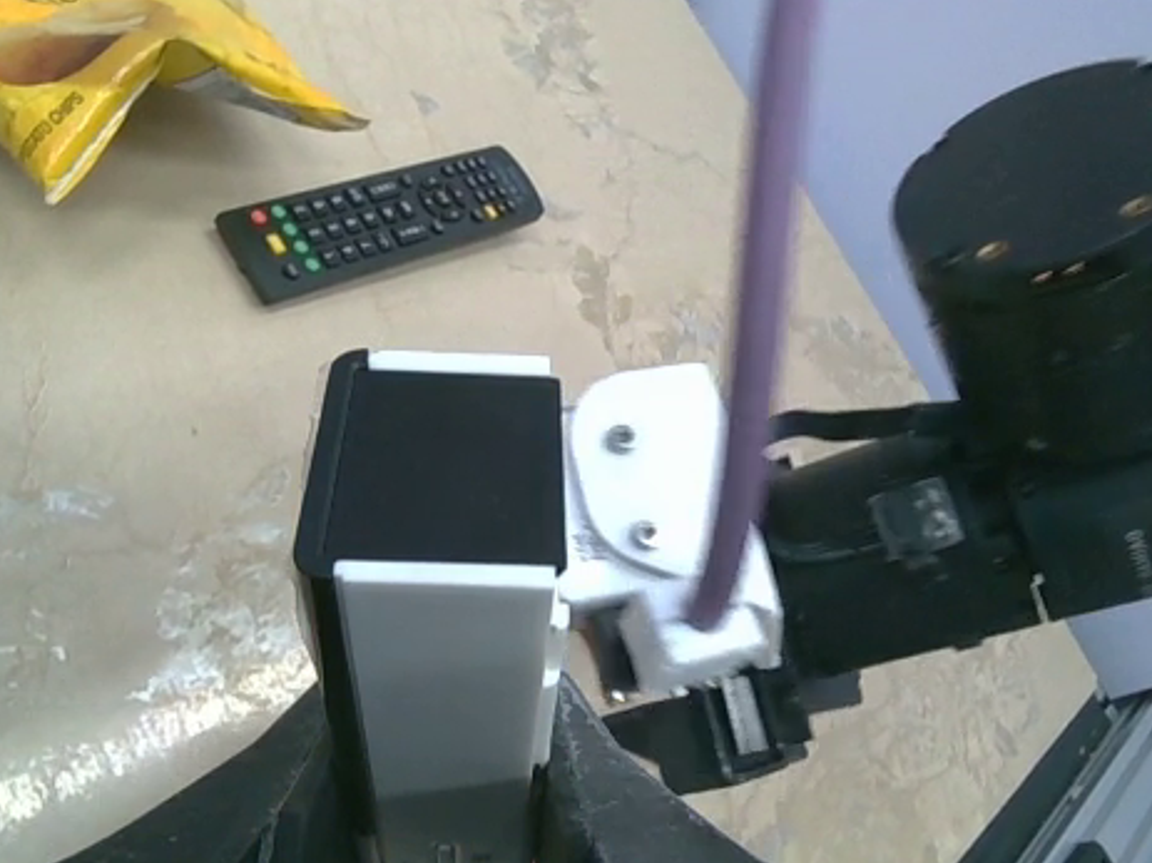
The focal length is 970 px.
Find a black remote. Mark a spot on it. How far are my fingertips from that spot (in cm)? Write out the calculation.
Where the fingertips would meet: pixel (452, 687), depth ≈ 14.8 cm
Black remote: pixel (299, 244), depth ≈ 44.1 cm
Forward = object depth − fingertip depth = 44.1 − 14.8 = 29.3 cm
Right of the fingertips ≈ -8.6 cm
Down from the fingertips ≈ -15.3 cm
Distance = √(forward² + right² + down²) = √(29.3² + (-8.6)² + (-15.3)²) = 34.2 cm
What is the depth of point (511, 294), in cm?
52.9
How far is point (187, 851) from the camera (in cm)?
7.9
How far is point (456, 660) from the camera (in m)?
0.088
